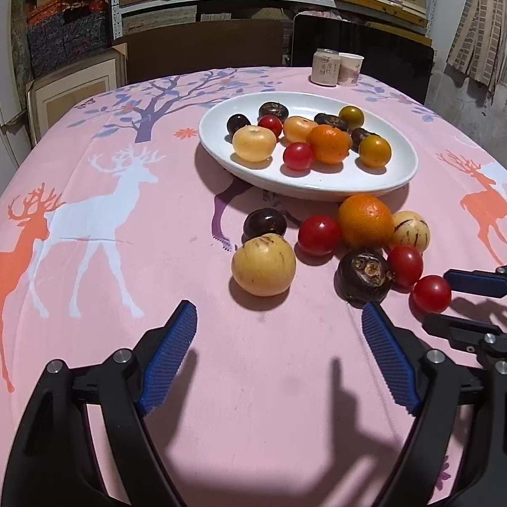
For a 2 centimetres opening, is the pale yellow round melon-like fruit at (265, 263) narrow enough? no
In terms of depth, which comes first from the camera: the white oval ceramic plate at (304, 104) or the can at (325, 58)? the white oval ceramic plate
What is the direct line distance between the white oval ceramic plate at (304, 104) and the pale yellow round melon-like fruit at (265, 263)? ~31.2 centimetres
